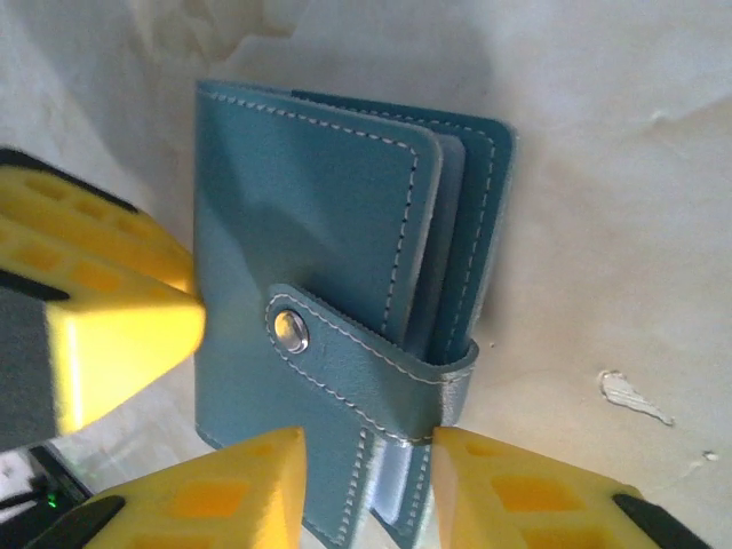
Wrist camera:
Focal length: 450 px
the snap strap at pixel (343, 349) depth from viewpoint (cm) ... 9.1
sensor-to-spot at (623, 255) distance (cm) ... 7.4
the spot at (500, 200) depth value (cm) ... 7.9
